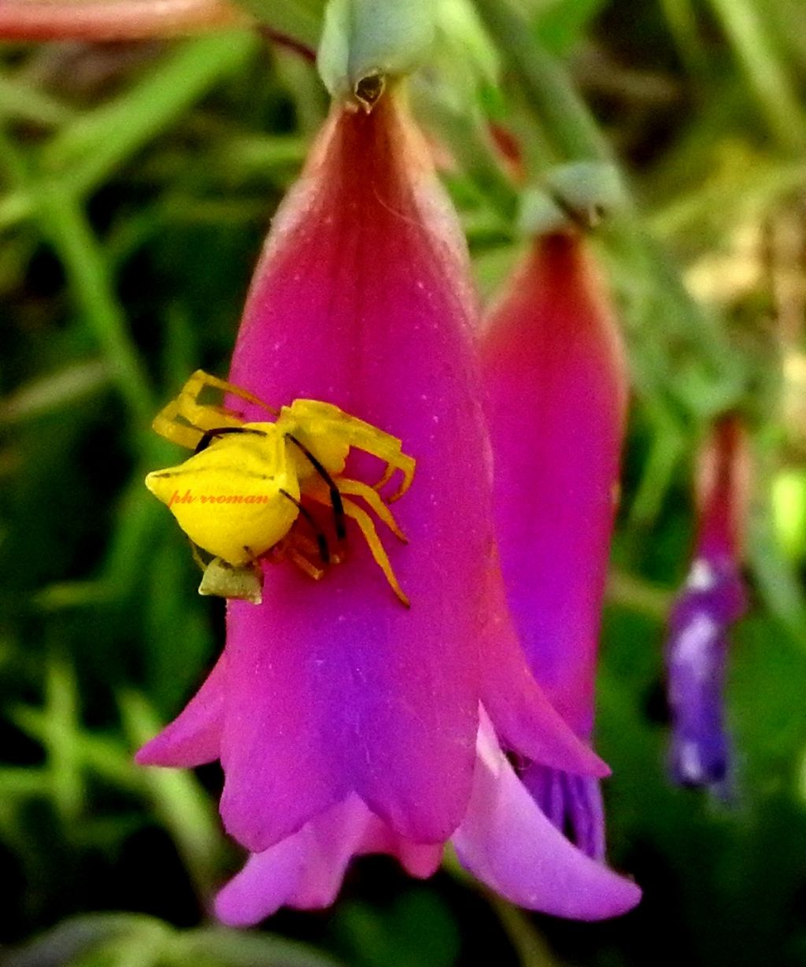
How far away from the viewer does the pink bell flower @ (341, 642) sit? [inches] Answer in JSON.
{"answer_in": 3.4}
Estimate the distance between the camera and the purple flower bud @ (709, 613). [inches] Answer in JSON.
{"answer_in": 4.8}
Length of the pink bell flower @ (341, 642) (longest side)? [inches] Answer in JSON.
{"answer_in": 1.2}
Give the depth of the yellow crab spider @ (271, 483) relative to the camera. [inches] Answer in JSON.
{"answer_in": 3.4}
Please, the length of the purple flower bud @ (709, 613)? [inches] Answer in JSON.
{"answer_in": 0.8}
